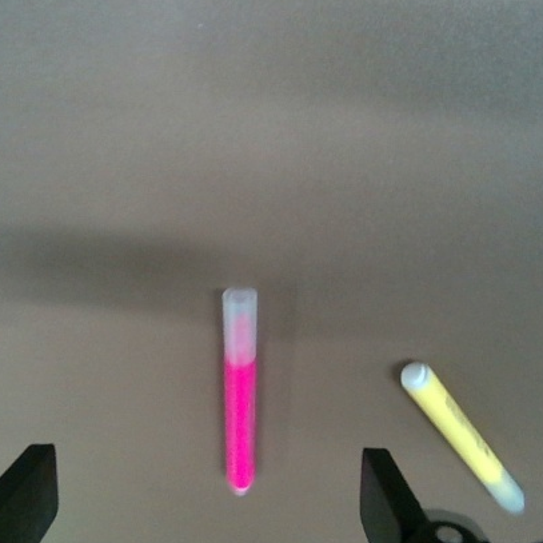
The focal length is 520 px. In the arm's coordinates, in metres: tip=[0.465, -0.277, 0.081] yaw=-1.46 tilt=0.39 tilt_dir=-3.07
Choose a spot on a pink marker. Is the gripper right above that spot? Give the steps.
Pink marker: at (239, 300)
Where the gripper would land: (221, 326)
Gap right in the image ≈ 0.009 m
Gap up in the image ≈ 0.013 m
Image right, in the arm's axes = (cos(yaw), sin(yaw)) = (cos(-1.46), sin(-1.46)) = (0.111, -0.994)
Image up, in the arm's axes = (-sin(yaw), cos(yaw)) = (0.994, 0.111)
Move = gap right × image right + gap up × image up = 0.009 × (0.111, -0.994) + 0.013 × (0.994, 0.111) = (0.014, -0.008) m
Goal = tip + move = (0.465, -0.277) + (0.014, -0.008) = (0.479, -0.285) m
Distance to move = √(0.014² + (-0.008)²) = 0.016 m
Lined up (within 0.02 m)? 0.016 < 0.02, so yes
